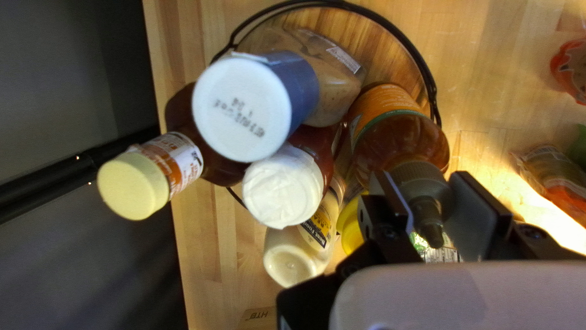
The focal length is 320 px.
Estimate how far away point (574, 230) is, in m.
0.337
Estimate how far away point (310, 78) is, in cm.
16.5
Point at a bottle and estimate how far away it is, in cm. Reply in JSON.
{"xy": [285, 181], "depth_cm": 20.0}
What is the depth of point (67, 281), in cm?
50.2
